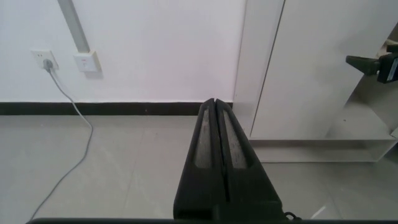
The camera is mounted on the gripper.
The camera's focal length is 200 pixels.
- the wall socket @ (40,60) camera depth: 63 centimeters
- the floor @ (124,168) compared to the spot at (340,84), nearer: The spot at (340,84)
- depth order the spot at (317,210) vs the spot at (301,23) - farther: The spot at (317,210)
- camera depth of the spot at (119,154): 66 centimeters
- Distance (the spot at (301,23), the spot at (97,186)): 64 centimeters
